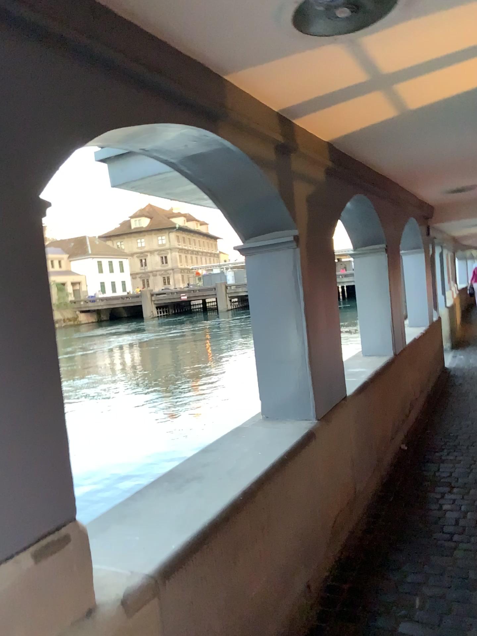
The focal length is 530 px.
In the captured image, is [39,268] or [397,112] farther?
[397,112]

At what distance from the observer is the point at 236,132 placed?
2.12m

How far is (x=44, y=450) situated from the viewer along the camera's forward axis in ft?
3.88

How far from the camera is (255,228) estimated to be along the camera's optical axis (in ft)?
8.74

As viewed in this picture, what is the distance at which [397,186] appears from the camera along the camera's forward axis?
14.7ft

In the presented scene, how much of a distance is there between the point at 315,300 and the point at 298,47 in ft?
4.29

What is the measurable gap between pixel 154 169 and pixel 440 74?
1.73 metres

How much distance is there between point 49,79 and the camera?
4.13ft

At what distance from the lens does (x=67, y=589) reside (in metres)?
1.18

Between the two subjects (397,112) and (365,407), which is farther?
(365,407)

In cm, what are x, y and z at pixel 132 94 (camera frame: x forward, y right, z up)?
(153, -31, 63)

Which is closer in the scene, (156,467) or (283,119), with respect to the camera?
(156,467)

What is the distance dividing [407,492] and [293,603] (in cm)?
148

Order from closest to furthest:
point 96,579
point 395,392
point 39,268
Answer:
point 39,268
point 96,579
point 395,392

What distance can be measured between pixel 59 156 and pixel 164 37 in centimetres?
62

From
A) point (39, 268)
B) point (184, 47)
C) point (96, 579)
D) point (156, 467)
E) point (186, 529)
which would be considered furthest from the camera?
point (156, 467)

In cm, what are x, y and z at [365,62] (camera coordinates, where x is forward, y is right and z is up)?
(198, 48, 93)

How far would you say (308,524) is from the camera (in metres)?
2.37

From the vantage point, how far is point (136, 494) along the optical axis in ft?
6.07

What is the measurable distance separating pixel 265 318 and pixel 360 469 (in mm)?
1213

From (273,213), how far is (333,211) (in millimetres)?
632

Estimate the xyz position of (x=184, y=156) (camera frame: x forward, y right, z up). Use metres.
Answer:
(2.24, -0.23, 0.65)

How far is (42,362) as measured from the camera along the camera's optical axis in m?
1.18
